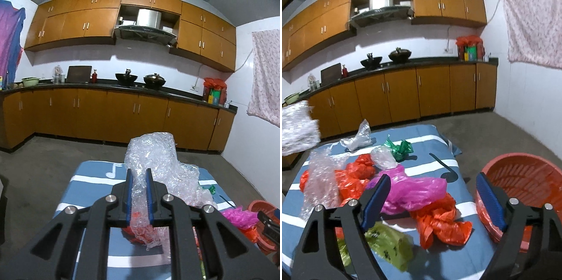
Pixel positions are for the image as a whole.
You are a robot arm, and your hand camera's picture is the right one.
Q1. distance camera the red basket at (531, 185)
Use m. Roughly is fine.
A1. Approximately 0.29 metres

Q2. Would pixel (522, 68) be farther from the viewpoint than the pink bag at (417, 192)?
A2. Yes

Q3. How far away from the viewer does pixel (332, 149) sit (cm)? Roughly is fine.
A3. Approximately 43 centimetres

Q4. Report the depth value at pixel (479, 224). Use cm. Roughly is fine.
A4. Approximately 17 centimetres

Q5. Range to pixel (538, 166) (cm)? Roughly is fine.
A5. Approximately 27 centimetres

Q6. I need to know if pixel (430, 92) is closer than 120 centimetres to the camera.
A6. No

